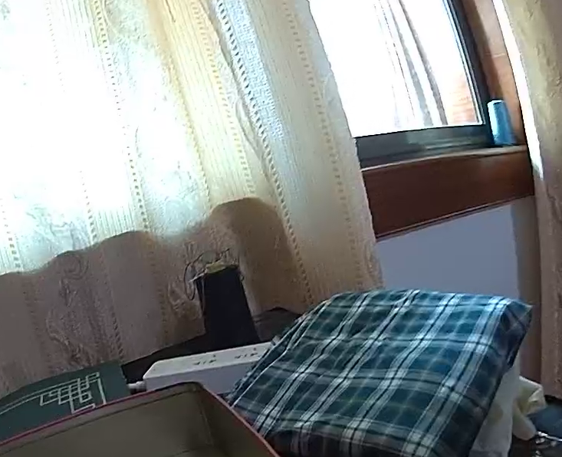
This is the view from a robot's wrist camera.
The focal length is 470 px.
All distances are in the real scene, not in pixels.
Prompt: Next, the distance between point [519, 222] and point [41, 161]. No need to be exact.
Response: 0.94 meters

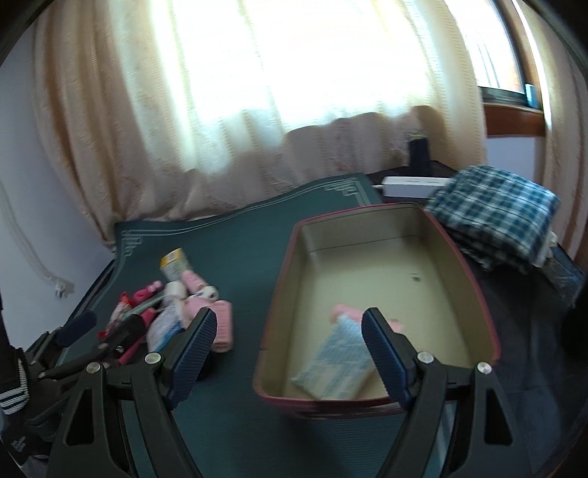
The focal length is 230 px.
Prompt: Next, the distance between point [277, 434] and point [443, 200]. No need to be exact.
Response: 0.37 meters

